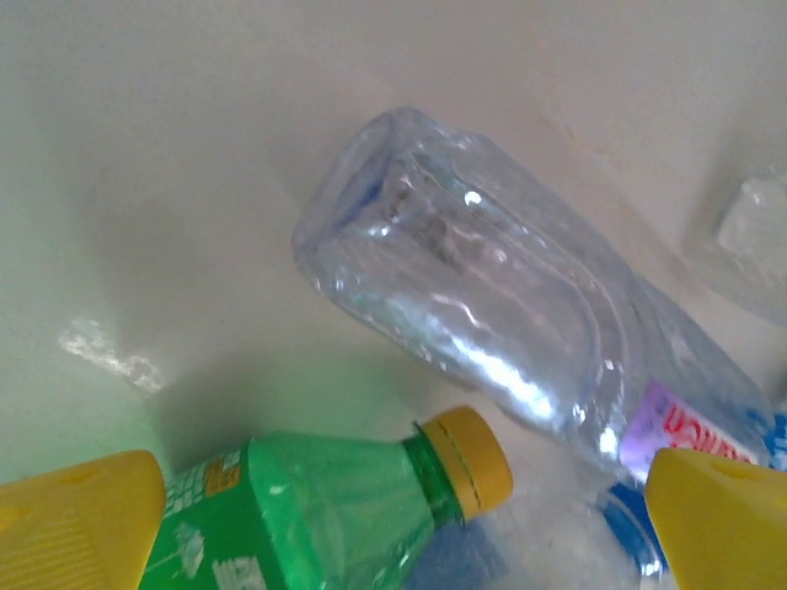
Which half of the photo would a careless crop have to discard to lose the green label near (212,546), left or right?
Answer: left
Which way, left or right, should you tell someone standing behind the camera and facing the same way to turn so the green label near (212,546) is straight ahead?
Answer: left
